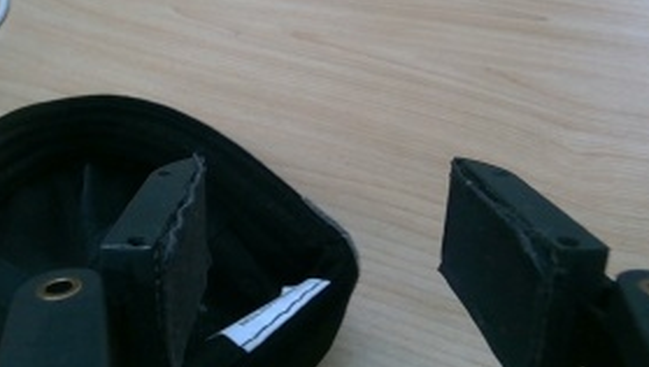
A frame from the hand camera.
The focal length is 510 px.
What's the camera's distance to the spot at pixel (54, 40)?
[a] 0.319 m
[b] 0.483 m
[a] 0.319 m
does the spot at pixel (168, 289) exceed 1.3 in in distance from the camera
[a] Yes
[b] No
[a] Yes
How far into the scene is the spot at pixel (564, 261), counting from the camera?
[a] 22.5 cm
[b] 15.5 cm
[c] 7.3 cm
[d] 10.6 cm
[c] 7.3 cm
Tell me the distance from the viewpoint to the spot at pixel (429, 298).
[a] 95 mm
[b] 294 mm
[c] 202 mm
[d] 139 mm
[c] 202 mm
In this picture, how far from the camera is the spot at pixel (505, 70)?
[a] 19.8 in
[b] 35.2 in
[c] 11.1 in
[c] 11.1 in
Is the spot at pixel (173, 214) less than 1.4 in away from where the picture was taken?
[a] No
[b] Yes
[a] No
